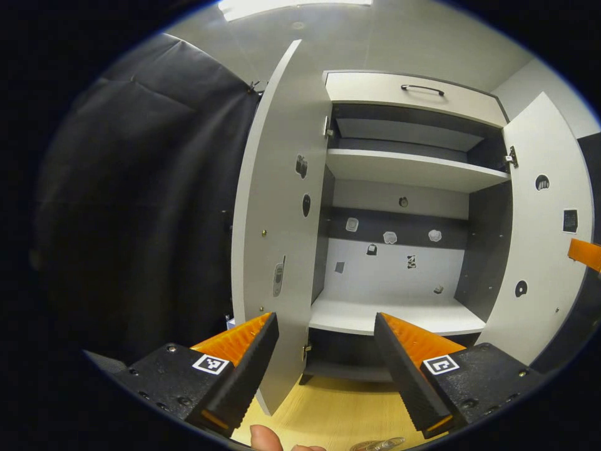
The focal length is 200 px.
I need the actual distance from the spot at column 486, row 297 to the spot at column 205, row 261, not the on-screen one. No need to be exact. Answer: Around 36 inches, point to point.
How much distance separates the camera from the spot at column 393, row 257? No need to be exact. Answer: I'd estimate 24 inches.
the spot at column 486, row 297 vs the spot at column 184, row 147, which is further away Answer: It would be the spot at column 184, row 147.
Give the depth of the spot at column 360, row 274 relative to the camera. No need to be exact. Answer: Approximately 25 inches.
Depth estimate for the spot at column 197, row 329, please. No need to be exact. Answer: Around 24 inches.
